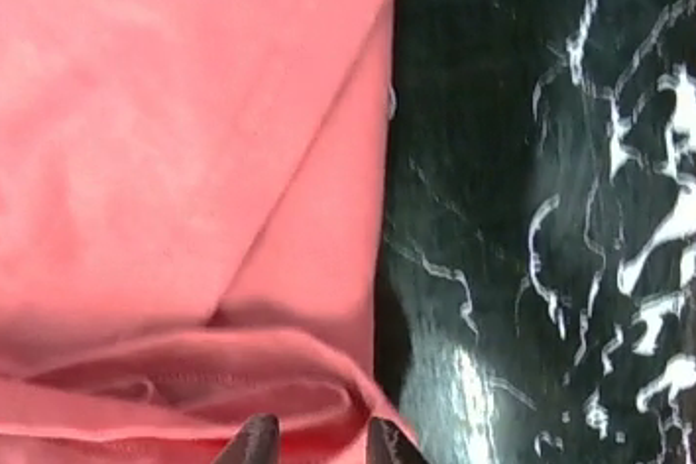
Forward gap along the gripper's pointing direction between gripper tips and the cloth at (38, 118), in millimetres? 97 millimetres.
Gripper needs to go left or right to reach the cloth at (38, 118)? Left.
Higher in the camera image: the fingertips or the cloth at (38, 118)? The cloth at (38, 118).
